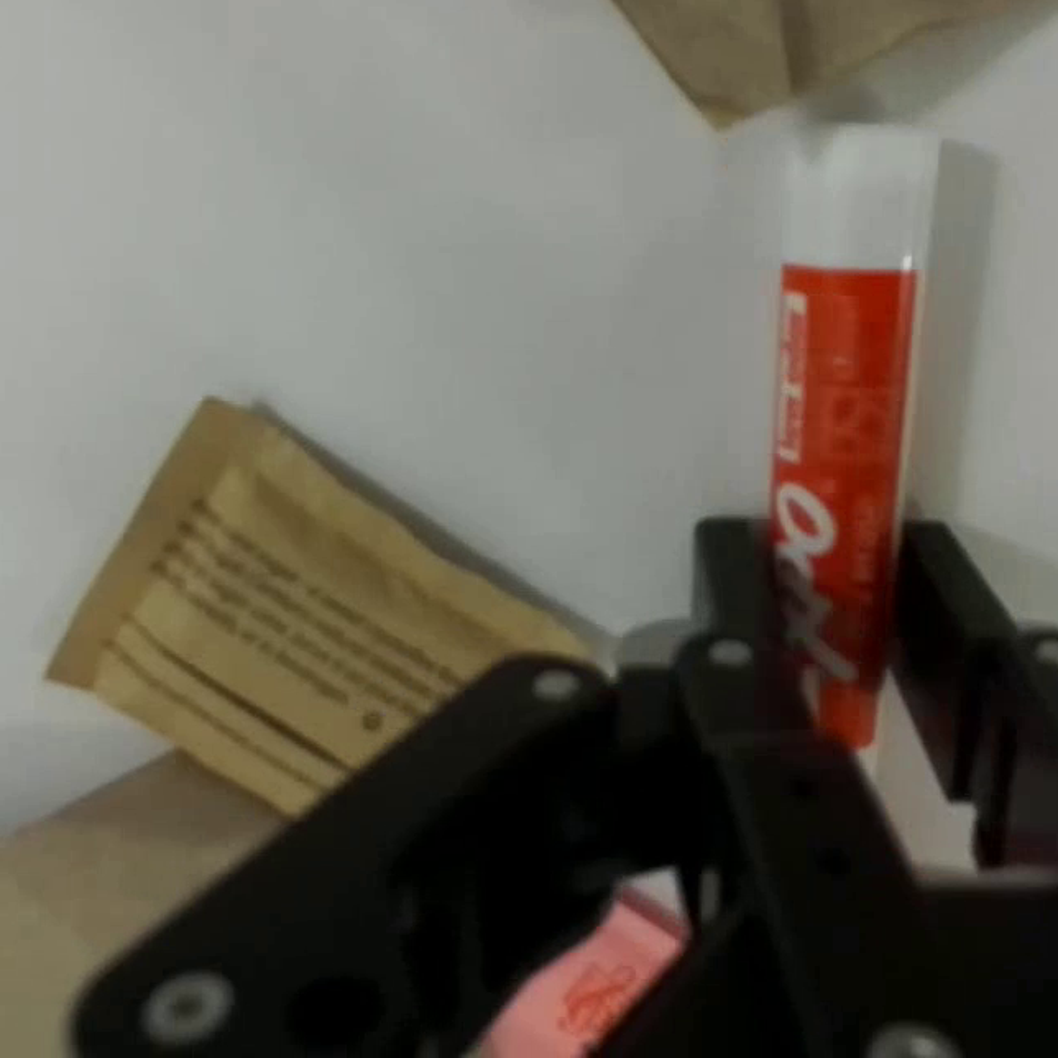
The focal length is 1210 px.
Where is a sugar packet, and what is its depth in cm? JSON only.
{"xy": [285, 615], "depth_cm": 16.6}
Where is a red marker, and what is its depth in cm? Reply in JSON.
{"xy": [841, 367], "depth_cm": 15.1}
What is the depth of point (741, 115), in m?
0.131
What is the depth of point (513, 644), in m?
0.169
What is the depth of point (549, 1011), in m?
0.188
